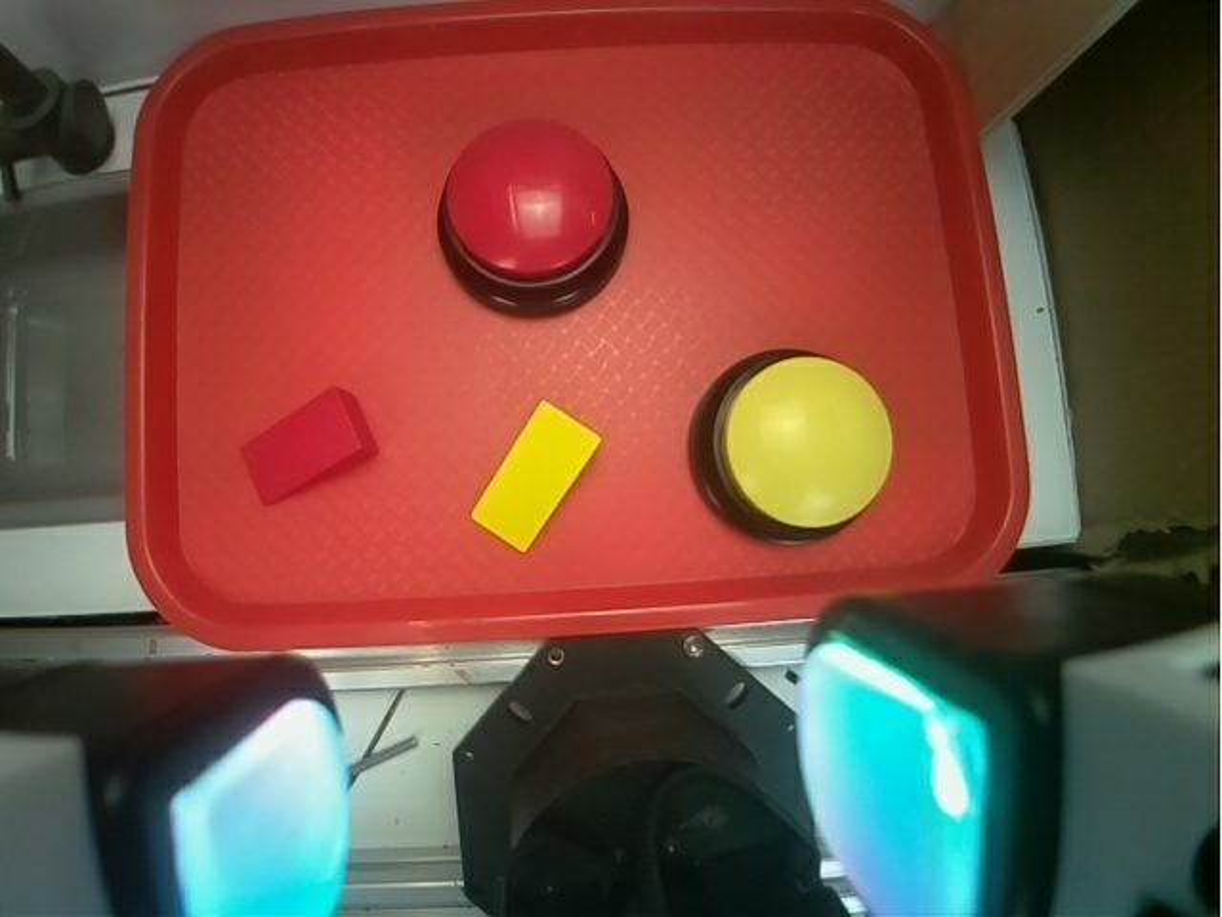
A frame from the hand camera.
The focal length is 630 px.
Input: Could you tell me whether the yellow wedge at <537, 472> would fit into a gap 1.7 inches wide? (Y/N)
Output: Y
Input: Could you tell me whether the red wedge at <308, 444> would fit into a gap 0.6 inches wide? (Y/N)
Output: N
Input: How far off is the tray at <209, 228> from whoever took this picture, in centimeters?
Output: 29.0 centimeters
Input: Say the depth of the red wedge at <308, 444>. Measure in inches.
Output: 10.7 inches
